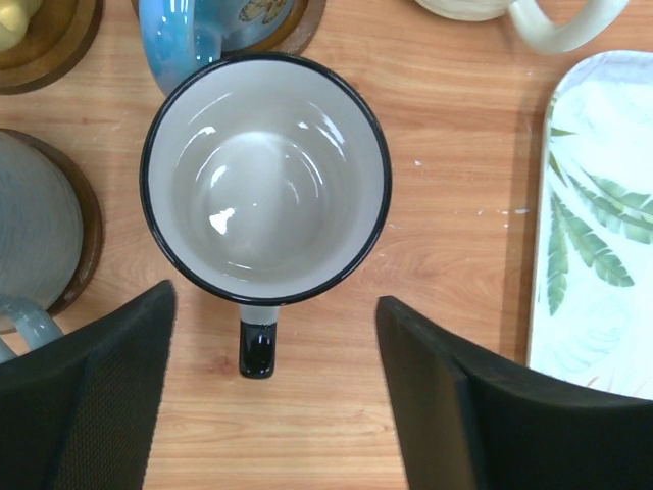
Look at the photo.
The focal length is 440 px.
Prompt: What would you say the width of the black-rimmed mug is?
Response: 87 millimeters.

